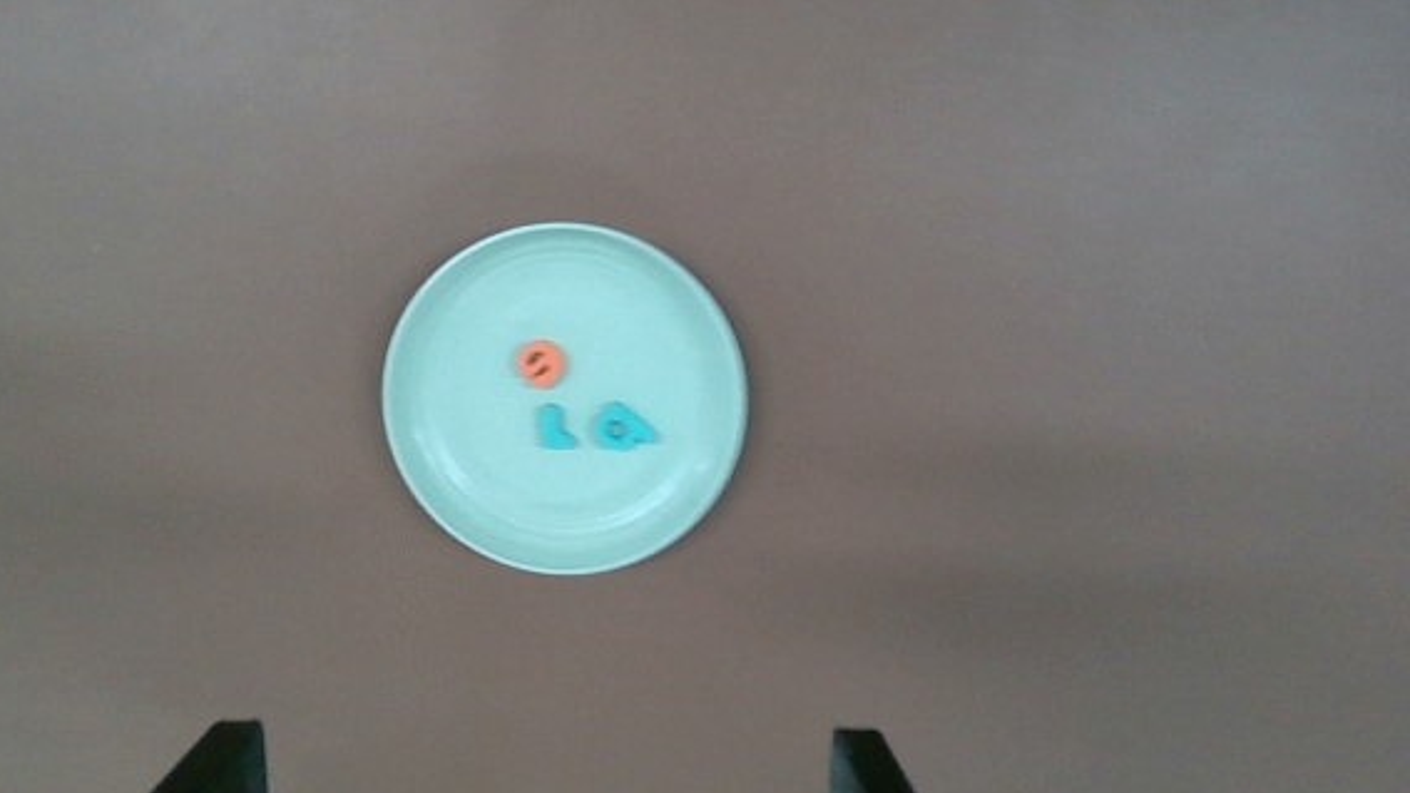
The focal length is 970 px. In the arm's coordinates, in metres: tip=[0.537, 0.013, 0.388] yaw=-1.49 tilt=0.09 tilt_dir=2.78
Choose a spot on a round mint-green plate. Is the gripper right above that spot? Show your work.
Round mint-green plate: at (578, 476)
Going straight down, the gripper lands at: (620, 373)
Gap right in the image ~ -0.025 m
Gap up in the image ~ -0.060 m
Image right, in the arm's axes = (cos(yaw), sin(yaw)) = (cos(-1.49), sin(-1.49)) = (0.081, -0.997)
Image up, in the arm's axes = (-sin(yaw), cos(yaw)) = (0.997, 0.081)
Move = gap right * image right + gap up * image up = -0.025 * (0.081, -0.997) + (-0.060) * (0.997, 0.081) = (-0.062, 0.020) m
Target = tip + move = (0.537, 0.013) + (-0.062, 0.020) = (0.475, 0.033) m
Distance to move = sqrt((-0.062)**2 + 0.020**2) = 0.065 m
Lined up (within 0.02 m)? 0.065 >= 0.02, so no
